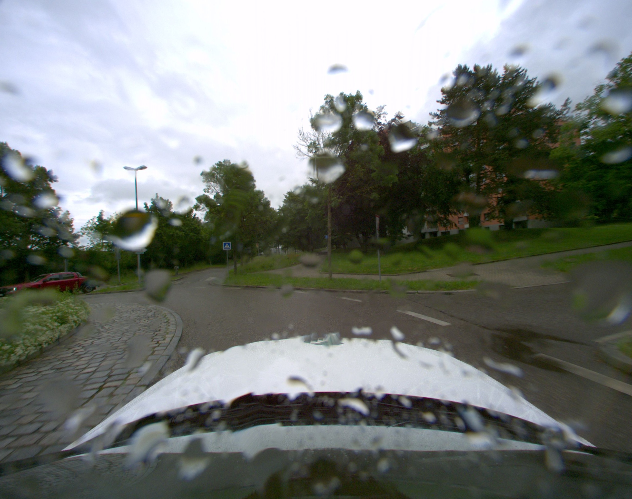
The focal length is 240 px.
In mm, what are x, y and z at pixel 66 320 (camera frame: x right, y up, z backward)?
(-5127, -1433, -4769)

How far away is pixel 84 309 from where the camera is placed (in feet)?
15.9

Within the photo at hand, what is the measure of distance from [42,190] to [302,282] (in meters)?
22.5

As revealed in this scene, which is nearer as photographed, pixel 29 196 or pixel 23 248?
pixel 29 196

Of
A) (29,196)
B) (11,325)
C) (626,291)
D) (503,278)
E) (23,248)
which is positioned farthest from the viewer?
(23,248)

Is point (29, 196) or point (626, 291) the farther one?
point (29, 196)

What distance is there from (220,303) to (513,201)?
2983 centimetres

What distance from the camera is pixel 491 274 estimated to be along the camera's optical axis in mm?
10851

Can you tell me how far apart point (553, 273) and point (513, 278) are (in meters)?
2.00

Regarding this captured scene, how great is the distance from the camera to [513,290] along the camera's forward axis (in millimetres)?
7803

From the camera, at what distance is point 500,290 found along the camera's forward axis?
8.20 metres

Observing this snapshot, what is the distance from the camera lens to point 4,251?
20820mm

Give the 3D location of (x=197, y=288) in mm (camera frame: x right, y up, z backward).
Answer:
(-8201, -2650, -15812)

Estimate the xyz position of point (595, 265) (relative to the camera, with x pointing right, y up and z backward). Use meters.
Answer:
(11.36, -0.72, -9.76)

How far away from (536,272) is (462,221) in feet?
167

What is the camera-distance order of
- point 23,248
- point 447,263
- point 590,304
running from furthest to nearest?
point 23,248 > point 447,263 > point 590,304

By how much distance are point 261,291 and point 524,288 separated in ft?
34.2

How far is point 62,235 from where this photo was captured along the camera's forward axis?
23.9m

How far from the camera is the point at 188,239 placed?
3898 cm

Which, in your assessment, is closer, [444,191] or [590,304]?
[590,304]

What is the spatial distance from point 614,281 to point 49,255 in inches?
1582

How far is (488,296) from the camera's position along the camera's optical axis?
710 cm

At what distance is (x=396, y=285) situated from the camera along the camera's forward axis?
9517mm
